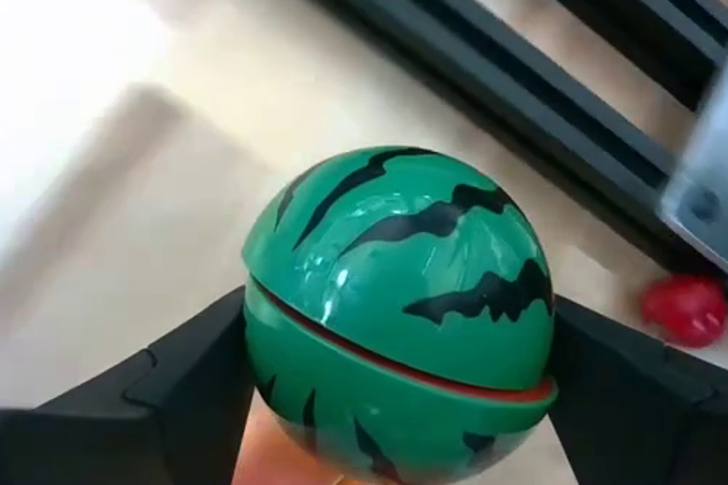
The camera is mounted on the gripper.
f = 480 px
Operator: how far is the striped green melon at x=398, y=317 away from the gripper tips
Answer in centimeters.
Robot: About 3.9 cm from the striped green melon at x=398, y=317.
